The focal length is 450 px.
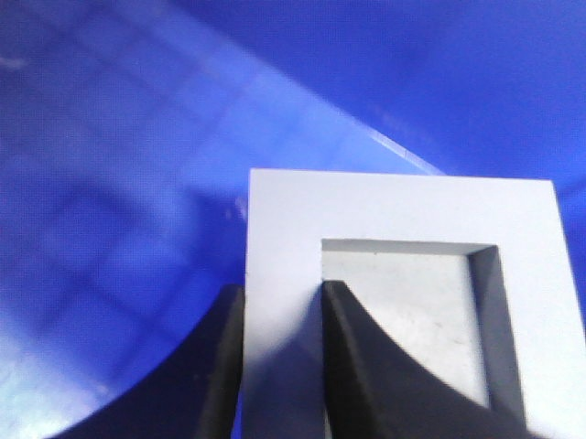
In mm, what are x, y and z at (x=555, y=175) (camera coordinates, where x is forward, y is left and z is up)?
(235, -141, 12)

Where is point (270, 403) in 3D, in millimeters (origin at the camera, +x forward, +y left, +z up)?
(108, 3, -49)

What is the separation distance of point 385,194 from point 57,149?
0.162m

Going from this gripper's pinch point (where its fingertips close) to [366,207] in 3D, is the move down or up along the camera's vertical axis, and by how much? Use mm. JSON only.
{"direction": "up", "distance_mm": 28}

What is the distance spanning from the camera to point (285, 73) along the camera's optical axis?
0.861ft

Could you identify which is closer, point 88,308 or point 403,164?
point 88,308

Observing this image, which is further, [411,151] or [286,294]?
[411,151]

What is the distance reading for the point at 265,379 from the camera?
0.109 meters

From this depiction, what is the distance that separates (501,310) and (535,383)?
0.061ft

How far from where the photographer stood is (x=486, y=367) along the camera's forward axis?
123 millimetres

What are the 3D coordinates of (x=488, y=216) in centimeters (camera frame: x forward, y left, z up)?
(12.4, -5.6, -0.5)

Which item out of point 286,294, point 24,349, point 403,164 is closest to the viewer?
point 286,294

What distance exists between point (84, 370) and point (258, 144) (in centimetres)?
13.6

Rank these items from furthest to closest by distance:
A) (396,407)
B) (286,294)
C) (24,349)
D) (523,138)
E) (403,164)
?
(403,164)
(523,138)
(24,349)
(286,294)
(396,407)

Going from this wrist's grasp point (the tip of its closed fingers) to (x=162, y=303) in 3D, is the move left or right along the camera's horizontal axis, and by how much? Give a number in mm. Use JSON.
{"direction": "left", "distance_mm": 52}

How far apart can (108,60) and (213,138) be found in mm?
68

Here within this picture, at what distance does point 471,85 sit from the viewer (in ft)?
0.713

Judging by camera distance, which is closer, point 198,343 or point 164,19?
point 198,343

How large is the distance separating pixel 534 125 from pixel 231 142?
0.150 metres

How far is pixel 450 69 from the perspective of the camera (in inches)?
8.51

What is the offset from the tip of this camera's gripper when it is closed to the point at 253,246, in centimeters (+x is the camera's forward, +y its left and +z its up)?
(0.0, 0.8, 1.7)

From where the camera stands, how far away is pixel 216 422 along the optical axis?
6.8 cm

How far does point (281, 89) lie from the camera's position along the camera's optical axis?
26.1 centimetres

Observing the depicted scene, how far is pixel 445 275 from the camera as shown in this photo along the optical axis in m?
0.134

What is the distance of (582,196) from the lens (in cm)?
23.3

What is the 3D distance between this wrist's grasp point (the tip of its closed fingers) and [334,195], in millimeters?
35
